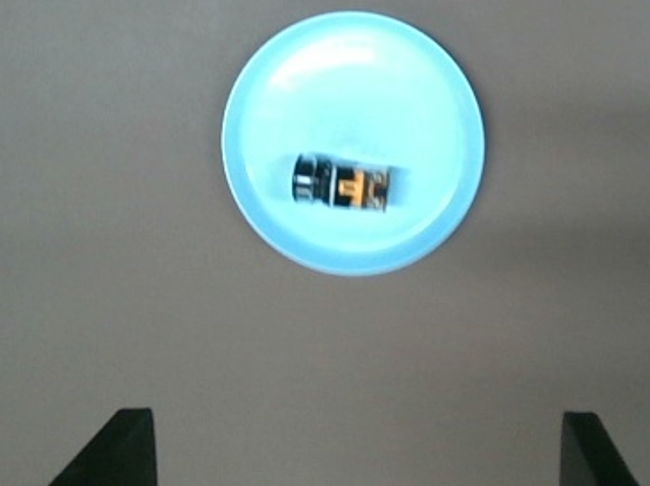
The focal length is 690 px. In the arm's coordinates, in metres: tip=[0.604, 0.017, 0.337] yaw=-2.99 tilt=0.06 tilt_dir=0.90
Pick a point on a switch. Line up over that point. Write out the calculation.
Switch: at (344, 184)
Spot straight below the gripper: (409, 212)
Offset right in the image ≈ -0.043 m
Offset up in the image ≈ 0.026 m
Image right, in the arm's axes = (cos(yaw), sin(yaw)) = (cos(-2.99), sin(-2.99)) = (-0.989, -0.151)
Image up, in the arm's axes = (-sin(yaw), cos(yaw)) = (0.151, -0.989)
Move = offset right × image right + offset up × image up = -0.043 × (-0.989, -0.151) + 0.026 × (0.151, -0.989) = (0.046, -0.019) m
New position = tip + move = (0.604, 0.017) + (0.046, -0.019) = (0.650, -0.002) m
Length of the move = √(0.046² + (-0.019)²) = 0.050 m
Lined up before the move (within 0.02 m)? 0.050 ≥ 0.02, so no
